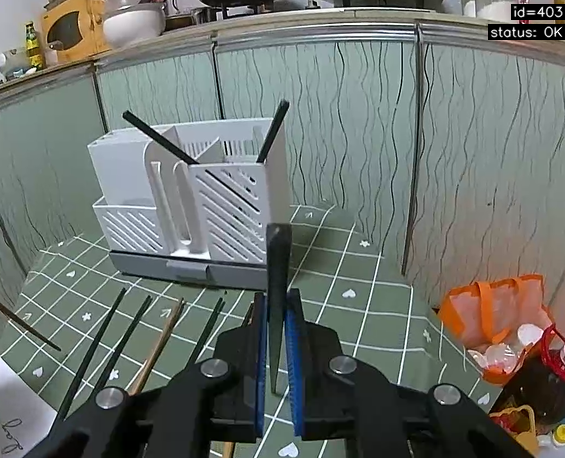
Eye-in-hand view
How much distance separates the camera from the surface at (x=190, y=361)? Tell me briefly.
307 millimeters, roughly.
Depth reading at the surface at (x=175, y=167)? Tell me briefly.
About 329 millimeters.
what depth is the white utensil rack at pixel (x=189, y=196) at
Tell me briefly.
349 millimeters from the camera.
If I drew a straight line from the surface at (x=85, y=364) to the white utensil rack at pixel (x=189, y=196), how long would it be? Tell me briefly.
~223 millimeters
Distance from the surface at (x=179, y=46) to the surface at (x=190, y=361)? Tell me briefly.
About 714 millimeters, straight-line.
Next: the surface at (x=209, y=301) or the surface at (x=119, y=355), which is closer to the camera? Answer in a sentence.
Pretty sure it's the surface at (x=119, y=355).
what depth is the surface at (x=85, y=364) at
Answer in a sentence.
The camera is 301 millimeters from the surface at (x=85, y=364).
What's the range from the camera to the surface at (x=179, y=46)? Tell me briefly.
703 millimeters from the camera.
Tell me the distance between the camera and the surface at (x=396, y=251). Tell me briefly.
Approximately 774 millimeters.
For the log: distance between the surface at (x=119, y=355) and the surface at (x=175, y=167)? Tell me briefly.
Roughly 213 millimeters.
